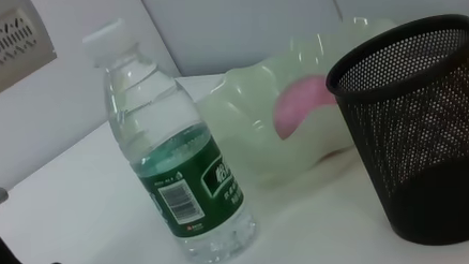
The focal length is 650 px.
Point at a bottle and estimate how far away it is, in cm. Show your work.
Location: (179, 166)
Endpoints: (102, 28), (230, 257)
Size in pixels = √((230 − 102)² + (257 − 28)²) = 262 px
Actual size ≈ 17.8 cm
Depth = focal length × actual size / size in pixels = 650 × 17.8 / 262 = 44.2 cm
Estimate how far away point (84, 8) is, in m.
0.93
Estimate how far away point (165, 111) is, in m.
0.42
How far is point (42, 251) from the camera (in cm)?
64.1
